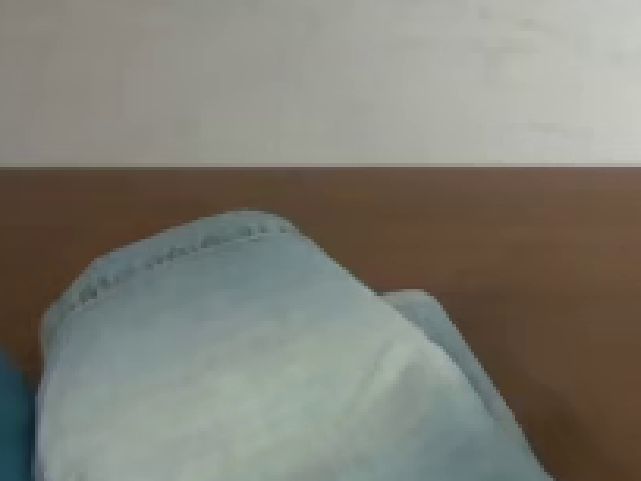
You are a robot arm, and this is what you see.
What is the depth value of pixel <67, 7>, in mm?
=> 655 millimeters
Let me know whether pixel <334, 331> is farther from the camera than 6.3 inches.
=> yes
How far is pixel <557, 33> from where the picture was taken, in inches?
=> 22.9 inches
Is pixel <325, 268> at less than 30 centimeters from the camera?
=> no
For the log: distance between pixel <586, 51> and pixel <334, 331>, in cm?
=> 29.6 centimeters
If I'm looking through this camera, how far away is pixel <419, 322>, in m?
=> 0.394 meters
